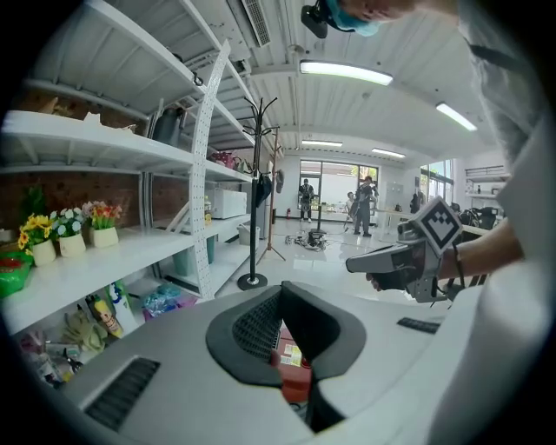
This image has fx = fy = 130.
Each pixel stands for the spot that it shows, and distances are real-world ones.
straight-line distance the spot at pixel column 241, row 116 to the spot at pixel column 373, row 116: 2.90 meters
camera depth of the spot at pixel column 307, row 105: 2.20 meters
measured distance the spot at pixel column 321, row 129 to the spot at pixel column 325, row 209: 2.87 meters
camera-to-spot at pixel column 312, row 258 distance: 1.84 meters
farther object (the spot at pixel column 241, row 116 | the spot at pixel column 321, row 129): The spot at pixel column 321, row 129
